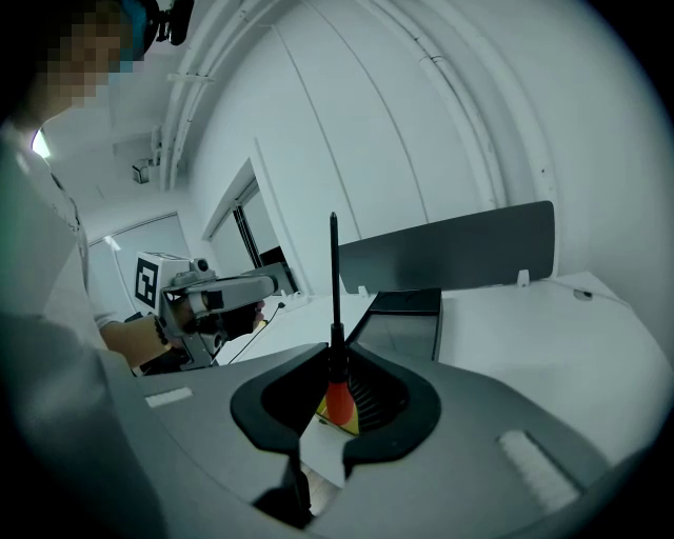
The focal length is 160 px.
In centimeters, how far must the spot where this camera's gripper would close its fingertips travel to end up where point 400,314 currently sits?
35.6

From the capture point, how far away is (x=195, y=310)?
15.2cm

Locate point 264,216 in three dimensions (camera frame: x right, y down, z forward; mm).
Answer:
(-682, -464, 1367)

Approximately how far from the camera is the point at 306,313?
2.496 feet

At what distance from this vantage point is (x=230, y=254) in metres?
2.016

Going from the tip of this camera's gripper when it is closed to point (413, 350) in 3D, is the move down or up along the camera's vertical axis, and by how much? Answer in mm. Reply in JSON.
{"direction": "down", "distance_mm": 120}

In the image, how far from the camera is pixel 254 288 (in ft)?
0.536

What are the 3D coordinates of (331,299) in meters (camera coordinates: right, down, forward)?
(-0.038, 0.174, 0.819)

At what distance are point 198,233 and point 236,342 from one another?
2673mm

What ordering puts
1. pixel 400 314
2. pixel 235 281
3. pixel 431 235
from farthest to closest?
pixel 431 235, pixel 400 314, pixel 235 281

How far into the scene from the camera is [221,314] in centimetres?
19.6

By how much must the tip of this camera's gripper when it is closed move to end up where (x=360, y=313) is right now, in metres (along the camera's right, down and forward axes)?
(0.093, 0.129, 0.493)

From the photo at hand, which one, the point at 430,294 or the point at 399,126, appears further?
the point at 399,126

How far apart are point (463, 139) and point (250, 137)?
1264mm

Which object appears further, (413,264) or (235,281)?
(413,264)

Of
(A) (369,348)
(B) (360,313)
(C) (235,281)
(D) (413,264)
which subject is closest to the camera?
(A) (369,348)

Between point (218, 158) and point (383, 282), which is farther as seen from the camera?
point (218, 158)

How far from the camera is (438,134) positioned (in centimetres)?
41.3

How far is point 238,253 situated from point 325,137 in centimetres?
177.5

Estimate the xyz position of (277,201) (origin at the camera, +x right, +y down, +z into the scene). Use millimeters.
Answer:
(-390, -415, 943)

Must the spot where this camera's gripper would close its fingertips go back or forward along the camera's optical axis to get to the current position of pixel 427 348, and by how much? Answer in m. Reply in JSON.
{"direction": "forward", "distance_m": 0.169}

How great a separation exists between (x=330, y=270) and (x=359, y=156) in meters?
0.600

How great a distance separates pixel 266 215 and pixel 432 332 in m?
1.474

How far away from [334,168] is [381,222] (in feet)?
1.103

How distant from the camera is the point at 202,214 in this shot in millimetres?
1839

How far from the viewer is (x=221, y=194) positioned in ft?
4.356

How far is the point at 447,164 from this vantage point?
44.6 centimetres
